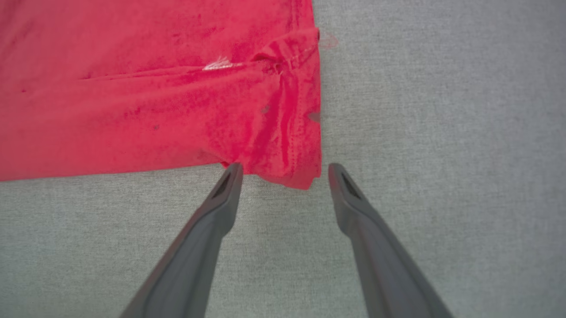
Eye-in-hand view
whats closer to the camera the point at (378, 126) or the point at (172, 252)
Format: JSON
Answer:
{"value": "point at (172, 252)"}
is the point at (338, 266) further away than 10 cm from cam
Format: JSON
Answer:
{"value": true}
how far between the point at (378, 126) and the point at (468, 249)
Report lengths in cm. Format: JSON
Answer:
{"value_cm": 10.6}
